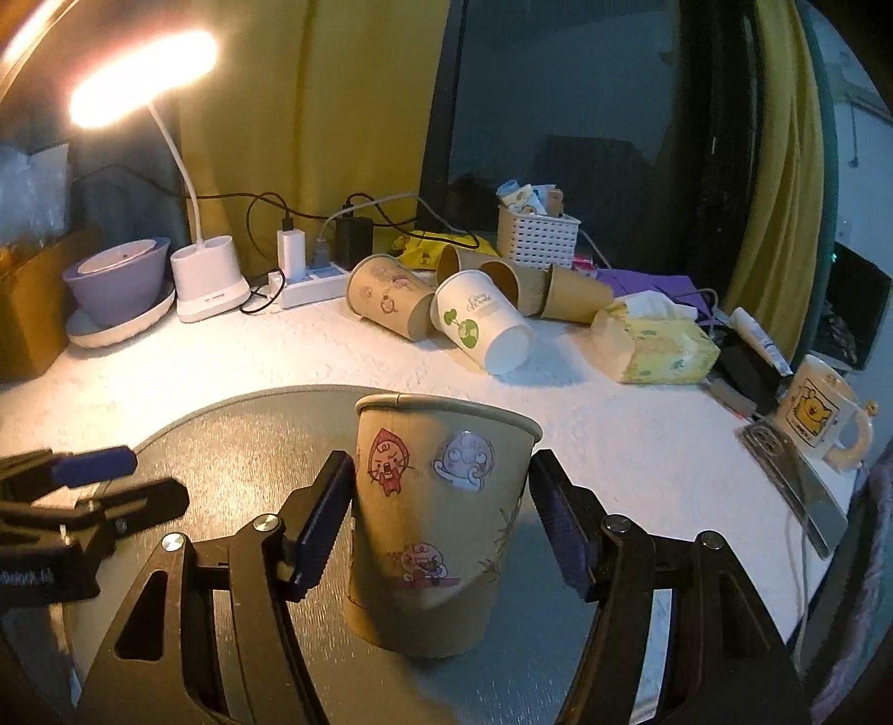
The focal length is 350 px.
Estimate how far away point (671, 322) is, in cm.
29.1
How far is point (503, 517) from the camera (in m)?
0.096
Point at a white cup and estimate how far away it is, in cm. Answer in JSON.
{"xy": [469, 308], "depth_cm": 28.5}
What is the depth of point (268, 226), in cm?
38.1
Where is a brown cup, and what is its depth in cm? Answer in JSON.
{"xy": [575, 298], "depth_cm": 36.3}
